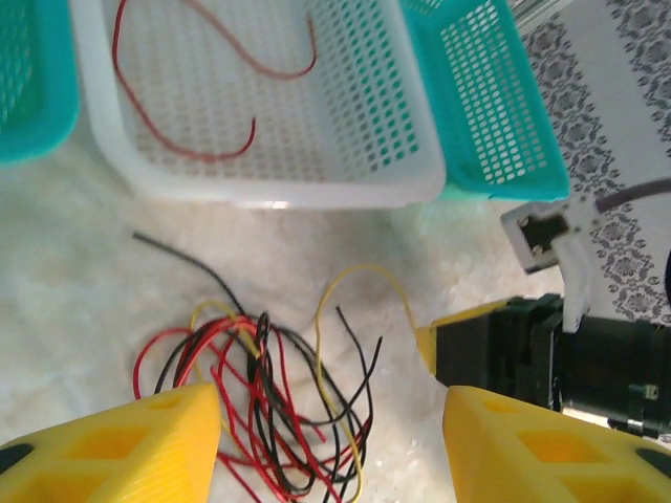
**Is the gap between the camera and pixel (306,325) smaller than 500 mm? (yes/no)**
yes

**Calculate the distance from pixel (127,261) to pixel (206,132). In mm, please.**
123

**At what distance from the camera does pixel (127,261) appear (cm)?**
28

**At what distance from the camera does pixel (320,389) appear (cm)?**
33

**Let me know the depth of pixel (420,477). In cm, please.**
38

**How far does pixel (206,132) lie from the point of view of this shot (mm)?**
332

